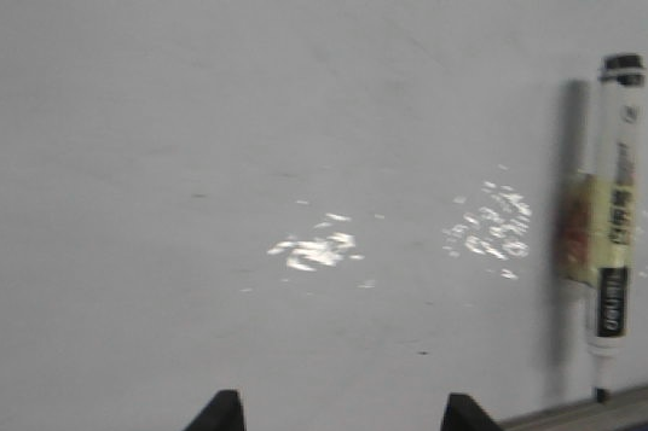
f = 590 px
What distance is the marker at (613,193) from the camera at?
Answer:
23.7 centimeters
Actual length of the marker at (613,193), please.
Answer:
14.1 centimeters
